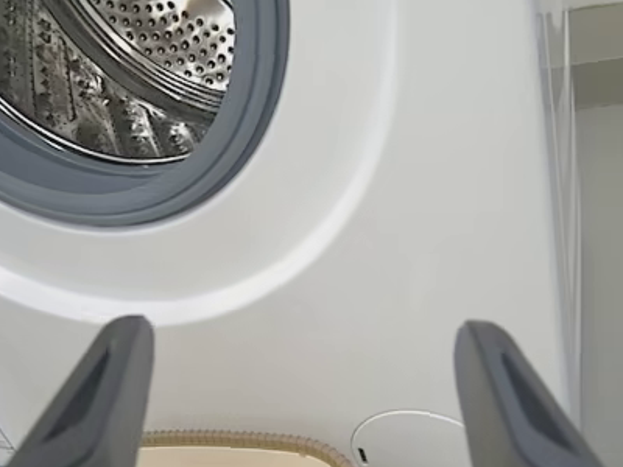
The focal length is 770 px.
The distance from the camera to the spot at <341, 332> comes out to 20.8 in.
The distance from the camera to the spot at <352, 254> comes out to 19.2 in.
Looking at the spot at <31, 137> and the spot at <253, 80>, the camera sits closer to the spot at <253, 80>.
